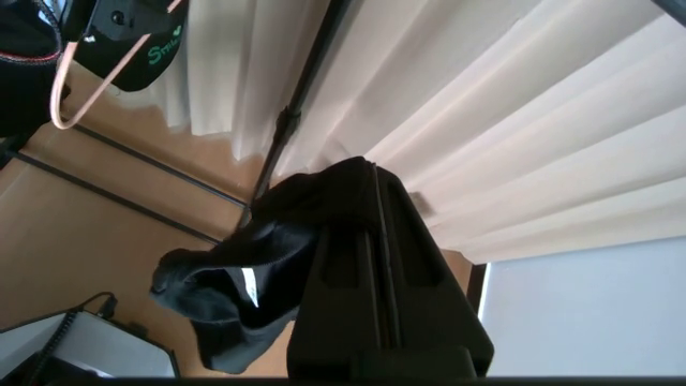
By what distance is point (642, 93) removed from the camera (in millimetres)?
607

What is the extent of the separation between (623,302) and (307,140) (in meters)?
1.01

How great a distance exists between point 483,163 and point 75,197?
1.27 meters

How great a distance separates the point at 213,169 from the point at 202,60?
0.50 metres

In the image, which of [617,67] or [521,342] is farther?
[521,342]

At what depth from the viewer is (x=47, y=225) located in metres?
1.08

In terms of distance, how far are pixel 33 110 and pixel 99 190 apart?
658mm

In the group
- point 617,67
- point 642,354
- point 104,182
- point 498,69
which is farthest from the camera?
point 104,182

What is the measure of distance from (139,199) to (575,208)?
1349 millimetres

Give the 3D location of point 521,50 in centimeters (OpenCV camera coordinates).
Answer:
(33.0, -26.2, 63.5)

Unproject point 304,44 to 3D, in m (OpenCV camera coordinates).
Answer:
(-0.084, -0.354, 0.825)

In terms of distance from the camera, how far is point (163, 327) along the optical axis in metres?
1.11

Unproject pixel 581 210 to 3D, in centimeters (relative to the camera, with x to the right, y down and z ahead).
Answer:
(65.7, 4.4, 94.8)

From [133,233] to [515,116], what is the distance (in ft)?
3.86

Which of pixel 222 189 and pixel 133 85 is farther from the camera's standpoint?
pixel 222 189

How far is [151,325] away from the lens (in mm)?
1097

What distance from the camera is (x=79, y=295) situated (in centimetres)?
105.7

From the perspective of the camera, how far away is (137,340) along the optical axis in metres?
0.85

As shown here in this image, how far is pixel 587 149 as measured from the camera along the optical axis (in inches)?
29.96

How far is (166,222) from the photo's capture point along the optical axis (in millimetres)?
1200

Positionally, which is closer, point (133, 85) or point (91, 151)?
point (133, 85)

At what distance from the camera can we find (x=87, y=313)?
2.729 ft

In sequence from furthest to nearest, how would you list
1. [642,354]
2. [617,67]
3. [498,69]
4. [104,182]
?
1. [104,182]
2. [642,354]
3. [498,69]
4. [617,67]
